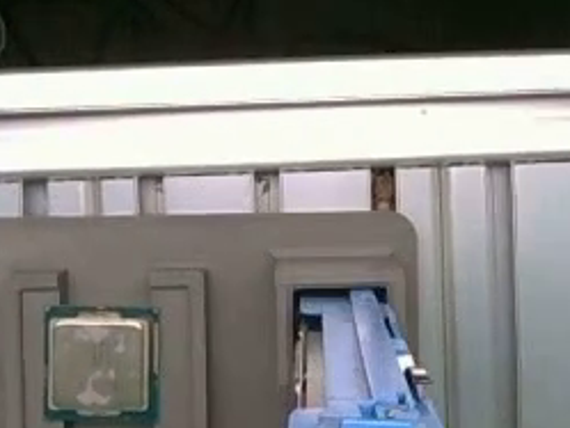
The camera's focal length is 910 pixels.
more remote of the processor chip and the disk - the processor chip
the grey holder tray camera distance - 30 centimetres
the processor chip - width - 4 centimetres
